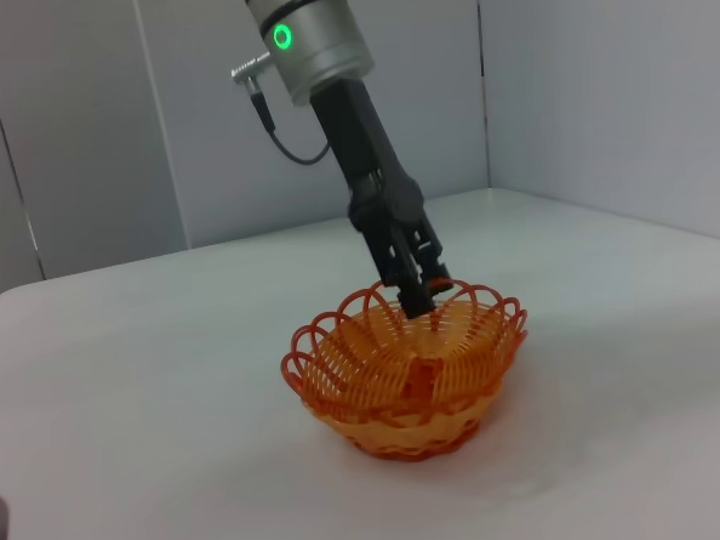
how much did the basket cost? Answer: can't tell from the photo
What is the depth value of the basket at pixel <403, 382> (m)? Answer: 0.399 m
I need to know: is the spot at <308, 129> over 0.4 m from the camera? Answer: Yes
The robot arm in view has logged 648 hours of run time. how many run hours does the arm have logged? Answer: The arm has logged 648 hours.
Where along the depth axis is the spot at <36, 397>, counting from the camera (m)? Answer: 0.496 m
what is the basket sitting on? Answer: The basket is on the white table.
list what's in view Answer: robot arm with gripper, woven basket, white table, pale walls
